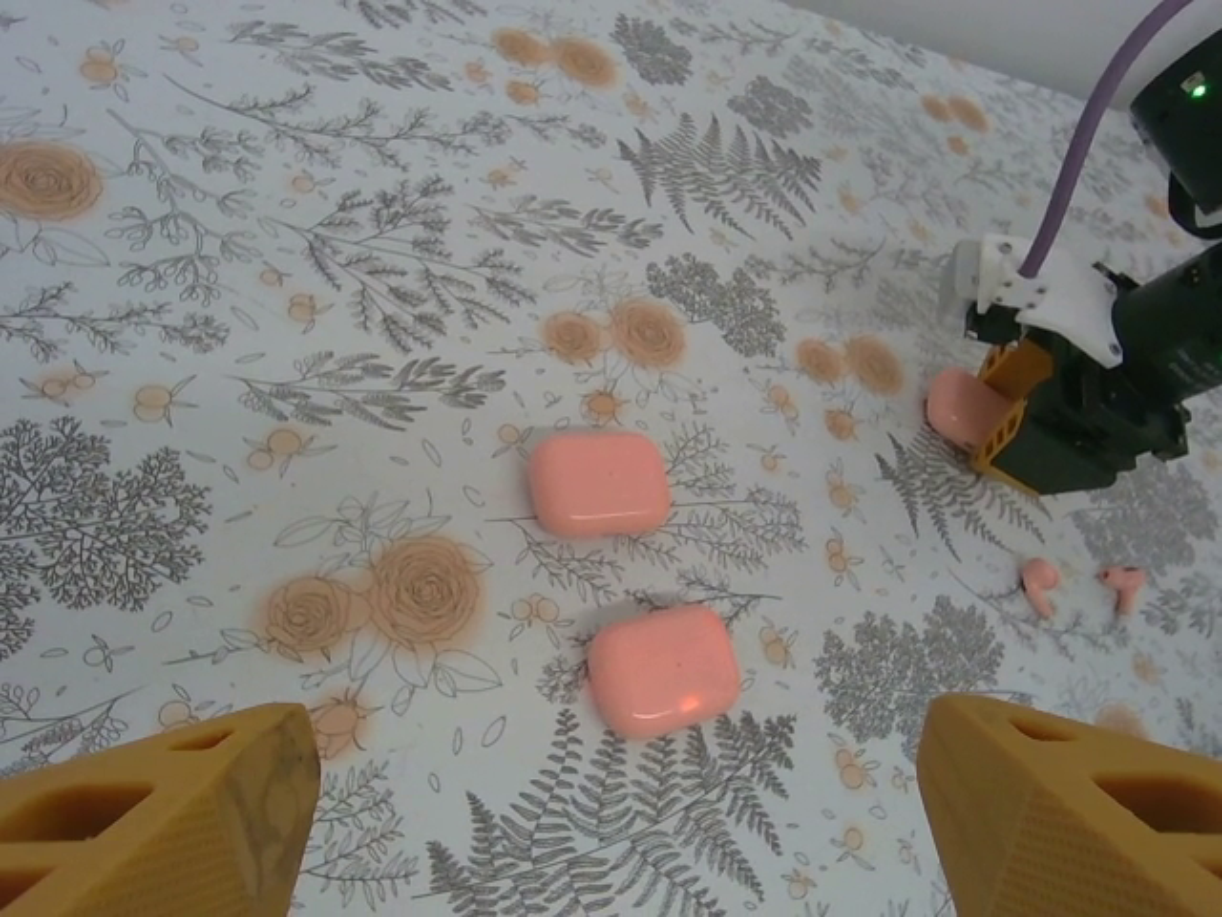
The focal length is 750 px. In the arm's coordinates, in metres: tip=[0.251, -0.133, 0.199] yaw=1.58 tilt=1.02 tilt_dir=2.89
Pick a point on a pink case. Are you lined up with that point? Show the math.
Pink case: at (663, 667)
Going straight down, the gripper lands at: (396, 833)
Gap right in the picture: about 0.089 m
Gap up in the picture: about 0.057 m
Picture right, in the arm's axes = (cos(yaw), sin(yaw)) = (cos(1.58), sin(1.58)) = (-0.009, 1.000)
Picture up, in the arm's axes = (-sin(yaw), cos(yaw)) = (-1.000, -0.009)
Move = gap right * picture right + gap up * picture up = 0.089 * (-0.009, 1.000) + 0.057 * (-1.000, -0.009) = (-0.058, 0.088) m
Goal = tip + move = (0.251, -0.133) + (-0.058, 0.088) = (0.193, -0.045) m
Distance to move = sqrt((-0.058)^2 + 0.088^2) = 0.105 m
Lined up (within 0.02 m)? 0.105 >= 0.02, so no
